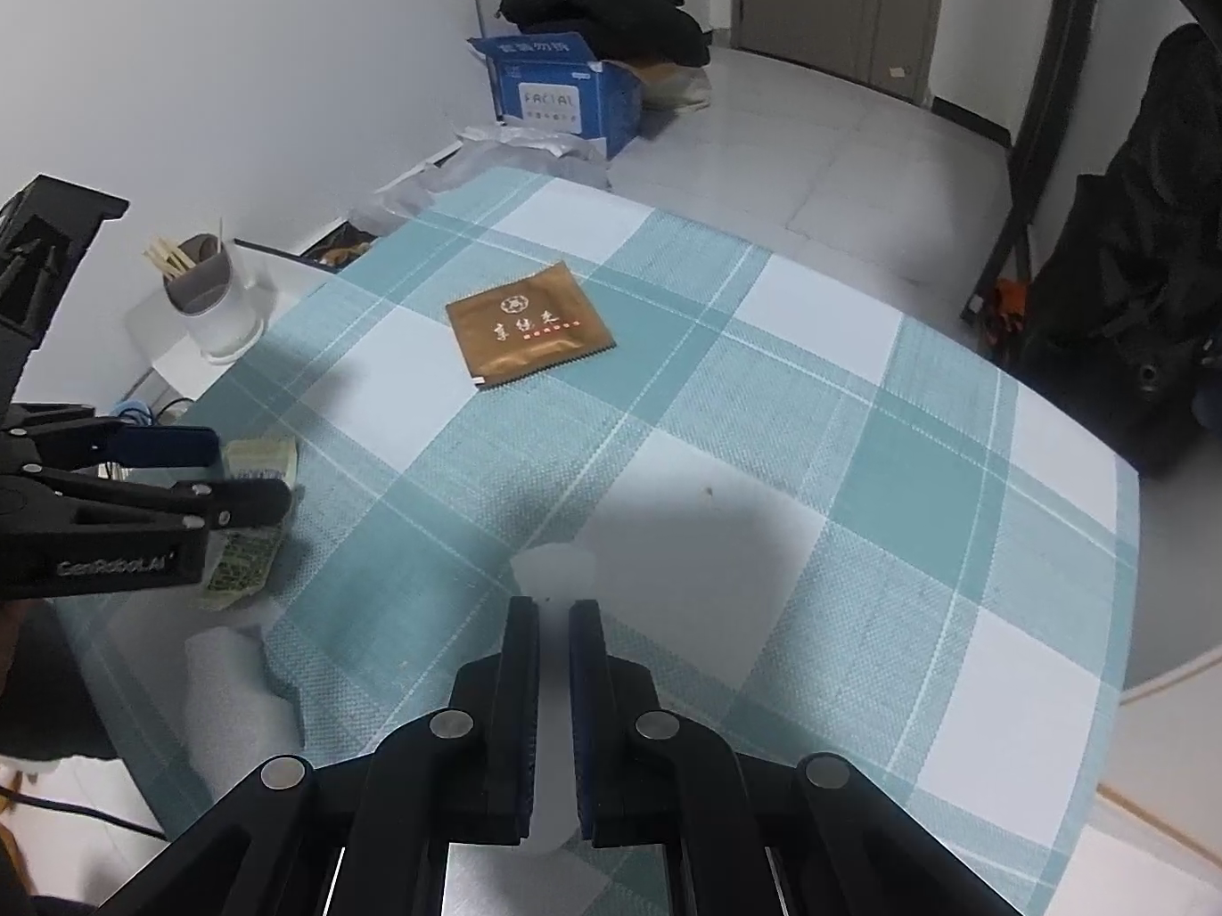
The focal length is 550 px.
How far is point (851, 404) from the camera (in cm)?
20.7
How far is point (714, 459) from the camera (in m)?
0.202
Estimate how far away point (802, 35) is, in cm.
155.2
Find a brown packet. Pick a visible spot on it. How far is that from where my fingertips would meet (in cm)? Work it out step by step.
Where the fingertips would meet: at (558, 623), depth ≈ 12.9 cm
Brown packet: at (522, 327), depth ≈ 24.4 cm
Ahead = object depth - fingertip depth = 24.4 - 12.9 = 11.5 cm
Right of the fingertips ≈ -1.5 cm
Down from the fingertips ≈ -10.2 cm
Total distance = √(ahead² + right² + down²) = √(11.5² + (-1.5)² + (-10.2)²) = 15.4 cm
